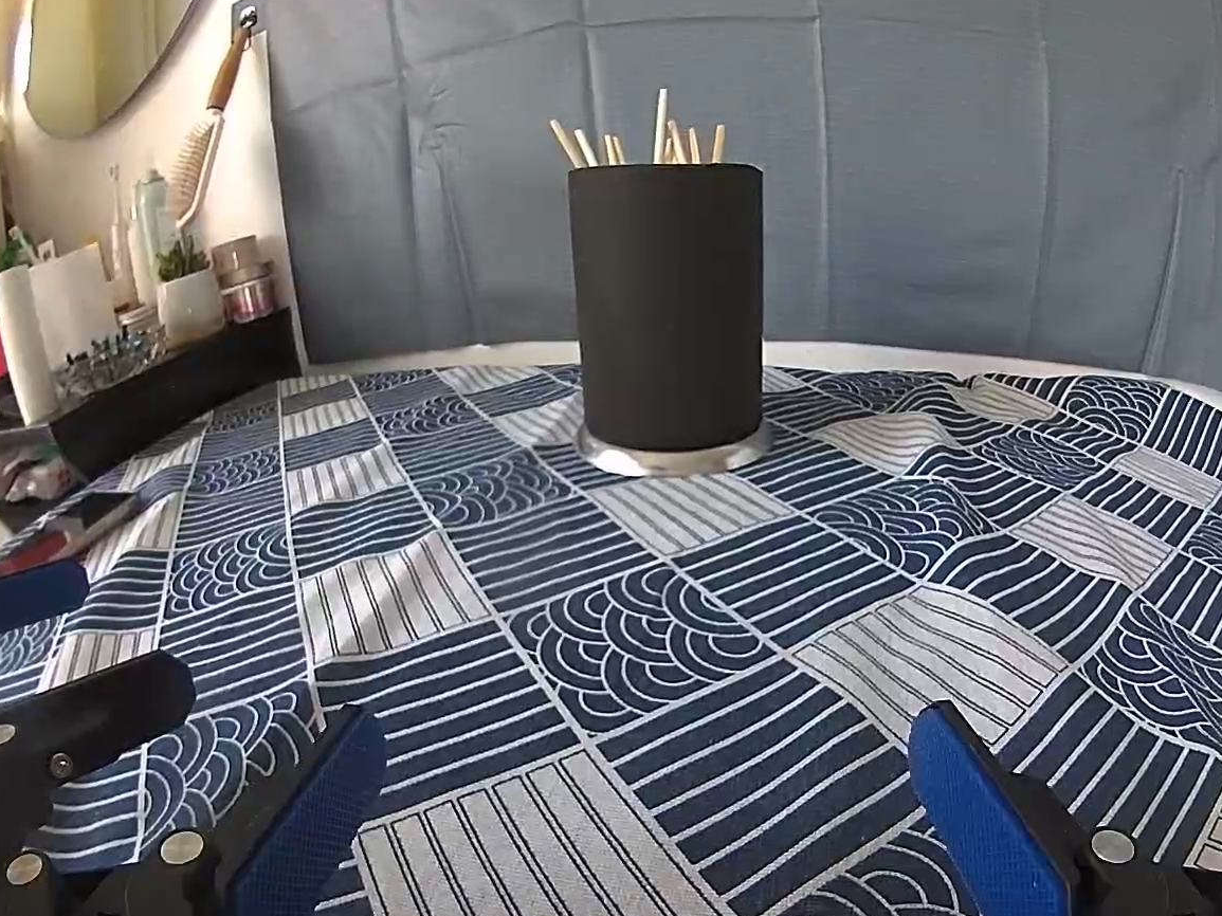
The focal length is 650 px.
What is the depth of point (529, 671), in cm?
21.4
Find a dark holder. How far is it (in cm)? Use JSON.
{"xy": [667, 245], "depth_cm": 29.8}
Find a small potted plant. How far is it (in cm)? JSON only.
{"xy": [190, 303], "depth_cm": 55.0}
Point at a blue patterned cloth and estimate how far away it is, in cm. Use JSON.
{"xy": [649, 904], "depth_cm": 13.7}
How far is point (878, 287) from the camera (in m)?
0.531
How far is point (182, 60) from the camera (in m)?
0.509
